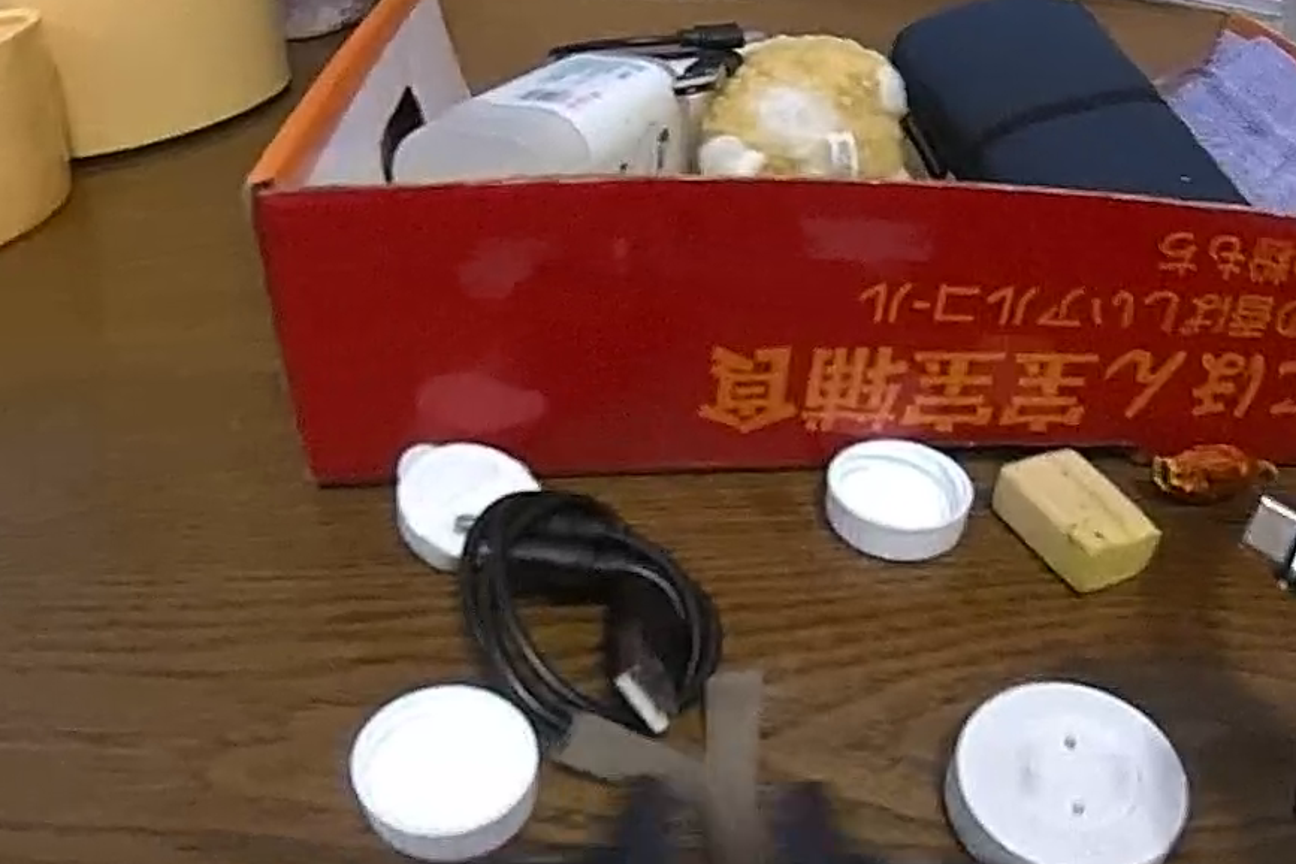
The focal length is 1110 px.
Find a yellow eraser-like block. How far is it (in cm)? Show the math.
Pixel: (1075, 522)
Endpoints: (1016, 460), (1134, 579)
Size in pixels = √((1134 − 1016)² + (579 − 460)²) = 168 px
Physical size ≈ 3.6 cm
Distance from the camera = focal length × physical size ÷ size in pixels = 1110 × 3.6 ÷ 168 = 23.8 cm
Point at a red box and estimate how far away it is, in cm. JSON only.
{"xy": [878, 350], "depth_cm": 22.3}
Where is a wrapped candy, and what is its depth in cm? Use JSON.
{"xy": [1202, 470], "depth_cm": 23.8}
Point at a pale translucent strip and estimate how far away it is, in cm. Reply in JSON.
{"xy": [736, 784], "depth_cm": 17.6}
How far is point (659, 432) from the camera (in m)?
0.232
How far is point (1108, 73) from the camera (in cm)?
29.2
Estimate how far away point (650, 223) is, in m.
0.199
